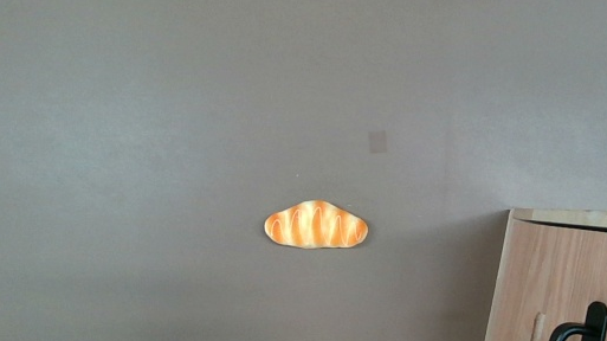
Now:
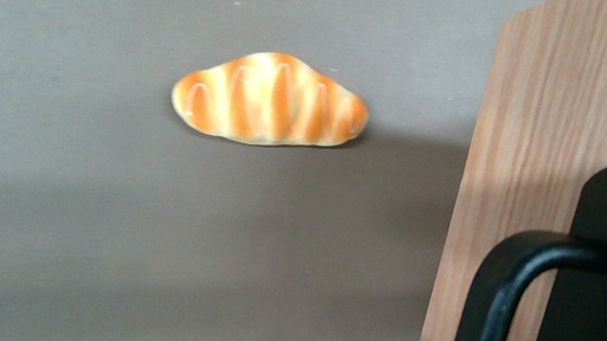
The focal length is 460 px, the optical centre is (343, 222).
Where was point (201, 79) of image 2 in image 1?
[278, 217]
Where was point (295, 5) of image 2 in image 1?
[326, 174]
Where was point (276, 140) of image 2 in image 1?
[316, 245]
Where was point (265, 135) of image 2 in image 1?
[311, 243]
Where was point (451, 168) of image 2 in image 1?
[424, 257]
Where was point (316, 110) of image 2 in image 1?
[336, 229]
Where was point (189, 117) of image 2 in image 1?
[272, 236]
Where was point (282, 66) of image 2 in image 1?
[317, 209]
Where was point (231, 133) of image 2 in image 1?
[293, 243]
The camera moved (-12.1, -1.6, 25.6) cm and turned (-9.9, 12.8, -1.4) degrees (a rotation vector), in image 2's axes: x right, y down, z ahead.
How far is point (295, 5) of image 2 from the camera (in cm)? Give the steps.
In image 1: (326, 174)
Lens distortion: small
With the camera's turn undone = (326, 174) rotated by (9.9, -12.8, 1.4) degrees = (220, 86)
Parallax in y = 86 − 5 = 81 px
Pixels from centre = 86 − 222 = -136 px
Depth = (focal length × move down − pixels from centre × move ahead) / parallax = (460 × (-1.6) − (-136) × 25.6) / 81 = (-736 − (-3481.6)) / 81 = 2745.6 / 81 = 33.9 cm
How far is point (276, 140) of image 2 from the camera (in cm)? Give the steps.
In image 1: (316, 245)
Lens distortion: small
With the camera's turn undone = (316, 245) rotated by (9.9, -12.8, 1.4) degrees = (209, 162)
Parallax in x = 209 − 276 = -67 px
Pixels from centre = 209 − 343 = -134 px
Depth = (focal length × move right − pixels from centre × move ahead) / parallax = (460 × (-12.1) − (-134) × 25.6) / (-67) = (-5566 − (-3430.4)) / (-67) = -2135.6 / (-67) = 31.9 cm
